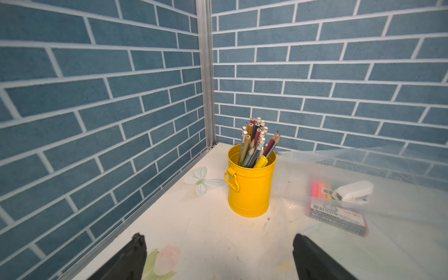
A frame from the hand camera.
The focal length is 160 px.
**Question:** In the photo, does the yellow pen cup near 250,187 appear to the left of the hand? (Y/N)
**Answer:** N

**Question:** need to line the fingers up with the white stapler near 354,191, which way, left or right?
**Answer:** right

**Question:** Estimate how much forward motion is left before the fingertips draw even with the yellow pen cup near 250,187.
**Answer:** 0.16 m

